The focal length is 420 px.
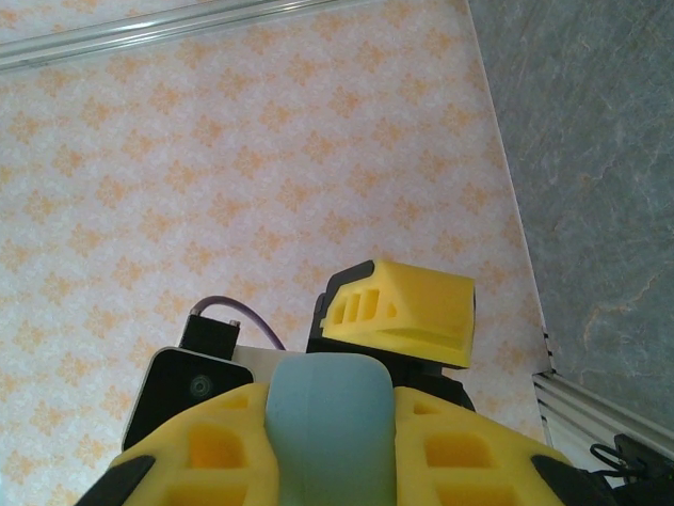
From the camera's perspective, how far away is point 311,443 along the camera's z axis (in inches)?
2.69

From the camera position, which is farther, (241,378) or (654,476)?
(654,476)

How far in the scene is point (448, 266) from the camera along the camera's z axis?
727 millimetres

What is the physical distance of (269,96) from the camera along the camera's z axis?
73.1 centimetres

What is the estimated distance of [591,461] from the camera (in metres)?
0.58

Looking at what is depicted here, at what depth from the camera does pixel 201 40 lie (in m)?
0.73

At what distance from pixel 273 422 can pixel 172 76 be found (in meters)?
0.79

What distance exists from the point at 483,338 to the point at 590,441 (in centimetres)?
21.1

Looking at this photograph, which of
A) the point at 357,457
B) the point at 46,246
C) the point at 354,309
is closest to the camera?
the point at 357,457

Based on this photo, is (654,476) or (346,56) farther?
(346,56)

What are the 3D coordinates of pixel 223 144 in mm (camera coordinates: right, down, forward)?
(-199, -189, 728)

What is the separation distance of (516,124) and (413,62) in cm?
24.9

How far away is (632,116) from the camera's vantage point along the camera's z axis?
0.38m

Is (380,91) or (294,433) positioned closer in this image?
(294,433)

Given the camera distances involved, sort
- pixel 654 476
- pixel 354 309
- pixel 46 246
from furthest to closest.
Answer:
pixel 46 246 > pixel 654 476 > pixel 354 309

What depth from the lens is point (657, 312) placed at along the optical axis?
1.311 feet

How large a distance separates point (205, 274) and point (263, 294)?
0.350 ft

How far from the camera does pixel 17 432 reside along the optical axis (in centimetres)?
71.5

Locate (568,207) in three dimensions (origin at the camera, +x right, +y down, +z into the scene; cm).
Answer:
(28.5, -5.6, 50.7)

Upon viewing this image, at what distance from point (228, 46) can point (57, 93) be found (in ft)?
1.02

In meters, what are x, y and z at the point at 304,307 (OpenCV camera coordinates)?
(-0.056, 0.095, 0.722)

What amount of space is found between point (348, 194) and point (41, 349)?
594mm

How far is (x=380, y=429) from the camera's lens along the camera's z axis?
0.233ft
